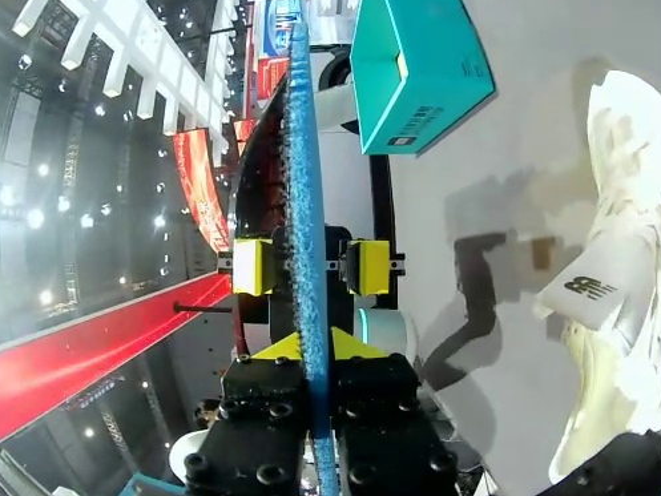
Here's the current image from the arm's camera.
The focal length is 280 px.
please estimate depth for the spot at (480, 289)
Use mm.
421 millimeters

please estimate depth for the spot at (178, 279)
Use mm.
6786 millimeters

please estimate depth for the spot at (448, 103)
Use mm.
357 millimeters

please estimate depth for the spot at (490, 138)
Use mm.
347 millimeters

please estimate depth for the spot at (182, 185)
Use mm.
6460 millimeters

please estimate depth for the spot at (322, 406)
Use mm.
82 millimeters

